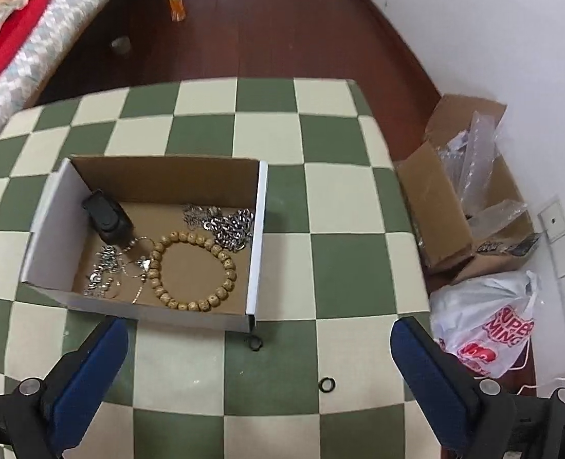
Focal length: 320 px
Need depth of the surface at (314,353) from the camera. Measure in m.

0.248 m

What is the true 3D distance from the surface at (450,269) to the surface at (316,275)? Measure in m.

0.581 m

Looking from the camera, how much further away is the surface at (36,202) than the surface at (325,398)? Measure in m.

0.056 m

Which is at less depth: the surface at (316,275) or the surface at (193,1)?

the surface at (316,275)

